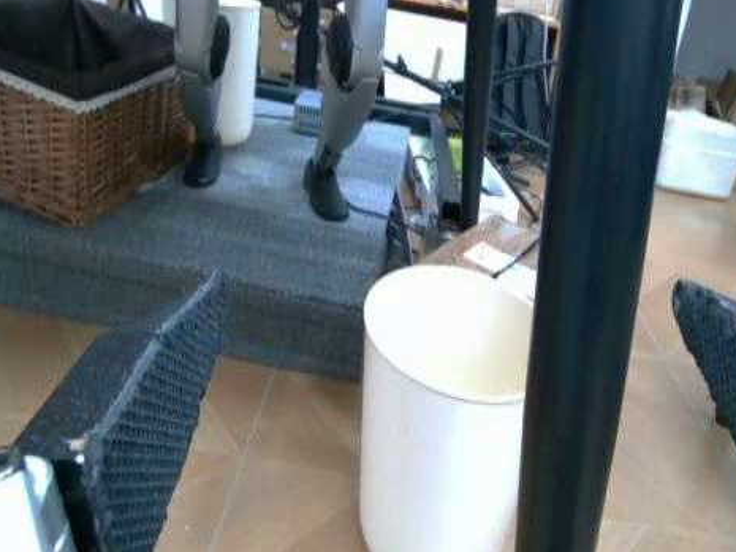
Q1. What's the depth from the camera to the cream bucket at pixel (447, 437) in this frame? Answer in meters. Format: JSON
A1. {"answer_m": 0.514}

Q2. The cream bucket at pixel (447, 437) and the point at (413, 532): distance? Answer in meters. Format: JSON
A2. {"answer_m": 0.116}

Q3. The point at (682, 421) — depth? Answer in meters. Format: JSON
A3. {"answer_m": 0.932}

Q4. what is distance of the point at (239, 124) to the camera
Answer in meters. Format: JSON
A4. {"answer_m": 1.364}

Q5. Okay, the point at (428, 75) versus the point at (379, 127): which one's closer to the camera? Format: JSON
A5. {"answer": "point at (379, 127)"}

